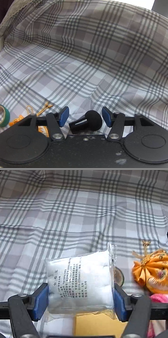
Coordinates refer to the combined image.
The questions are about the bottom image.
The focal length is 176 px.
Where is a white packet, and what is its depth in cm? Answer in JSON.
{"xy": [81, 282], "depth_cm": 13.3}
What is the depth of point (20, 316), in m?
0.076
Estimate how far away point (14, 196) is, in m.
0.417
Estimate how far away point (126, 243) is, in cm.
34.1
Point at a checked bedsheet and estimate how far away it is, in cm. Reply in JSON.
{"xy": [79, 199], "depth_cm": 42.1}
